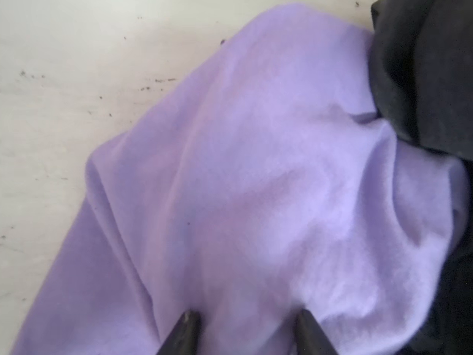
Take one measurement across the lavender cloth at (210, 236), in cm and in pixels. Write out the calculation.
Actual span: about 13.3 cm
Opposite edges: (87, 186), (421, 324)
Span in pixels = sqrt((421 - 87)^2 + (324 - 186)^2) = 361 px
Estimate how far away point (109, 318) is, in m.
0.109
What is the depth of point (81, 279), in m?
0.107
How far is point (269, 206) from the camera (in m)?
0.086
